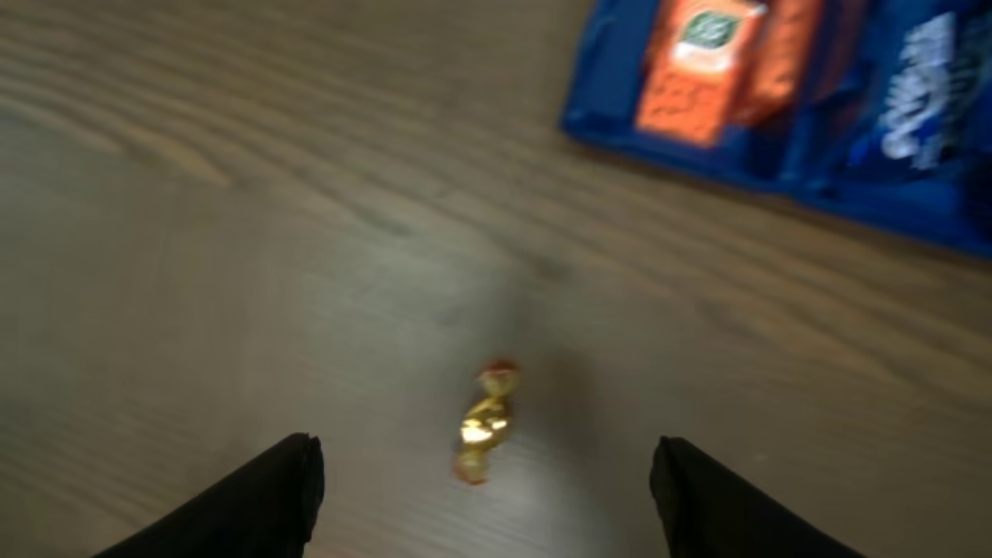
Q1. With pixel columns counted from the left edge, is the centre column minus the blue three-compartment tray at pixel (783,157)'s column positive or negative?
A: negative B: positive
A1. A

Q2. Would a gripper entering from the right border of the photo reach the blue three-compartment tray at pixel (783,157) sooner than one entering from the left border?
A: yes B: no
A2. A

